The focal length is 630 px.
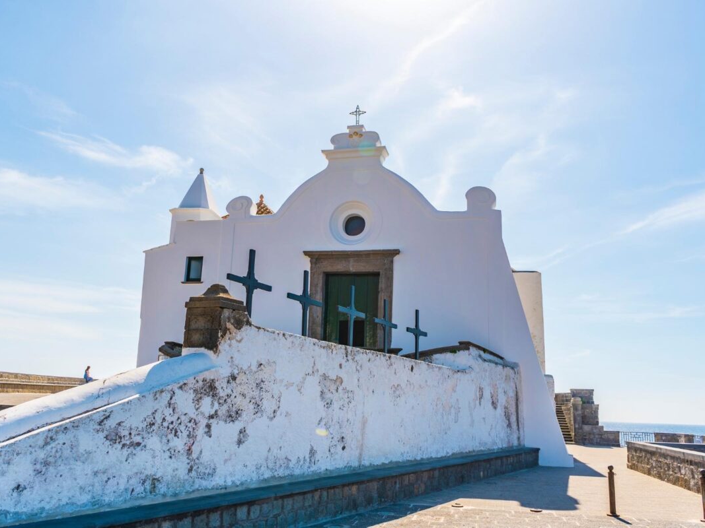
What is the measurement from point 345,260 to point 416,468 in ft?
21.2

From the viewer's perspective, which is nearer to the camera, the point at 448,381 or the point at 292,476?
the point at 292,476

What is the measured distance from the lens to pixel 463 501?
25.2ft

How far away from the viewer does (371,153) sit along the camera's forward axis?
14.3m

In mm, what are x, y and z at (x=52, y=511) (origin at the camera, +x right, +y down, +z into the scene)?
(-1868, 1541, 3931)

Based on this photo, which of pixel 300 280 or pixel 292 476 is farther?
pixel 300 280

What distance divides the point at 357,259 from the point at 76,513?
10165 millimetres

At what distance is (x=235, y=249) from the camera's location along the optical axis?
1453 cm

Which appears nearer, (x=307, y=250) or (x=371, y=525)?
(x=371, y=525)

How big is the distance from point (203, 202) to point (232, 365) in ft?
38.9

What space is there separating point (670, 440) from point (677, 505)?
15023mm

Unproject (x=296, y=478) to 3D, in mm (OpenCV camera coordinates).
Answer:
(-555, 2148, 6308)

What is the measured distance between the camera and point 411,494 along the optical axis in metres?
7.85

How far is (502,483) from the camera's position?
9.87 m

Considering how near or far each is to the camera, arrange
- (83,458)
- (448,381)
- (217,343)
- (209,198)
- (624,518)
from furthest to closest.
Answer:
(209,198) > (448,381) > (624,518) > (217,343) > (83,458)

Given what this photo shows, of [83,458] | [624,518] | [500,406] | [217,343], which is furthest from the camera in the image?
[500,406]

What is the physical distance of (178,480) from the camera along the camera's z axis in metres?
4.90

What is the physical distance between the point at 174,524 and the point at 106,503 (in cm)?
48

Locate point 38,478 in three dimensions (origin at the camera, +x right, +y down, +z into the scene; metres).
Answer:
(-1.93, 1.32, 3.87)

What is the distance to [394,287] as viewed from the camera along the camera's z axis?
13650 mm

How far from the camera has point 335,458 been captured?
23.1 ft

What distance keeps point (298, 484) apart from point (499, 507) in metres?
2.71

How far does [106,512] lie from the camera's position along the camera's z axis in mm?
4146
